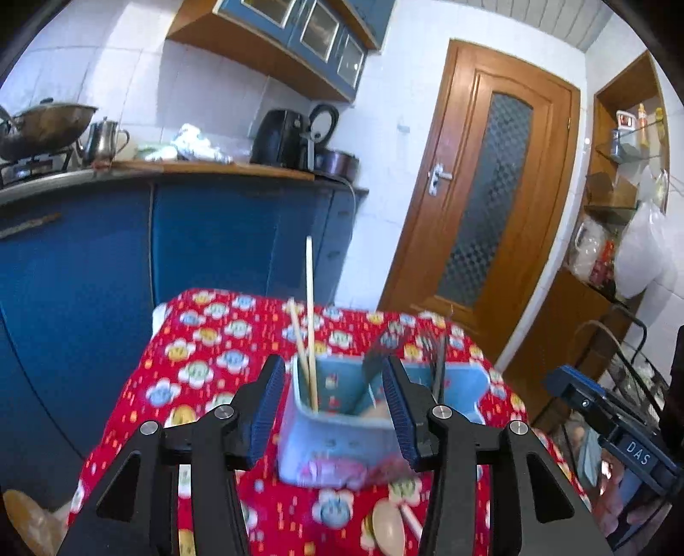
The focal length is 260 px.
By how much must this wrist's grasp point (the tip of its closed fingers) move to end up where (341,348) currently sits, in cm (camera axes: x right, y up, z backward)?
(0.9, -5.0, -26.5)

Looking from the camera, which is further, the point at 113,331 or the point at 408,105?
the point at 408,105

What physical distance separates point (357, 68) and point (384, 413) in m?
1.73

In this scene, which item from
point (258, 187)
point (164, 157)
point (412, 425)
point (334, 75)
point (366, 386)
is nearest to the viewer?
point (412, 425)

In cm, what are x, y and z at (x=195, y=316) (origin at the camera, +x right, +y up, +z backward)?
(-21.5, -3.6, -36.2)

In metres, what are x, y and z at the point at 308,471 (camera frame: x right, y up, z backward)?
(-0.022, -0.143, -0.175)

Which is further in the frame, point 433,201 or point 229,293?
point 433,201

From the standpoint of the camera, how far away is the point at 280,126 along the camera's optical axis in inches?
37.56

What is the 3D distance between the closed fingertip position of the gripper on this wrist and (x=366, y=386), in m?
0.10

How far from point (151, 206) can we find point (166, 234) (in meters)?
0.08

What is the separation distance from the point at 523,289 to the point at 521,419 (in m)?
1.23

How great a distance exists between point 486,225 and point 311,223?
94.6 centimetres

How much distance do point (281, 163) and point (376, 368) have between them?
1049mm

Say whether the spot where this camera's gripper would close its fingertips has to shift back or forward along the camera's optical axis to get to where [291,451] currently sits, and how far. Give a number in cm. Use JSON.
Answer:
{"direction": "forward", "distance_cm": 4.1}

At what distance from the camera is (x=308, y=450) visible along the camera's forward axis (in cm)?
16.4

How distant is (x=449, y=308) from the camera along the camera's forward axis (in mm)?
1455

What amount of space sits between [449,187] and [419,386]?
1430 mm

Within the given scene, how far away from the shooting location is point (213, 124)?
91.1 centimetres

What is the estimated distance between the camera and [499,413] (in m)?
0.32

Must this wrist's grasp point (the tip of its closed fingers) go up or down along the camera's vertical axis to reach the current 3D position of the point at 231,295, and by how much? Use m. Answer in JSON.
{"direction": "up", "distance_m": 0.031}

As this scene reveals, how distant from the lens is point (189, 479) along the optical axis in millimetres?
159

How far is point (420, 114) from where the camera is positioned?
47.06 inches

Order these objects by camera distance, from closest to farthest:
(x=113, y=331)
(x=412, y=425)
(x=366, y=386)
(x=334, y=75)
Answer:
(x=412, y=425) < (x=366, y=386) < (x=113, y=331) < (x=334, y=75)

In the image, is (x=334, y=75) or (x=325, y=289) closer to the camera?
(x=334, y=75)

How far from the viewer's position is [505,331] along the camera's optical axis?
4.434 feet

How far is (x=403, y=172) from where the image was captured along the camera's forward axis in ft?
4.45

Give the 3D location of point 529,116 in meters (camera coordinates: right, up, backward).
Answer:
(1.081, 0.984, -0.917)
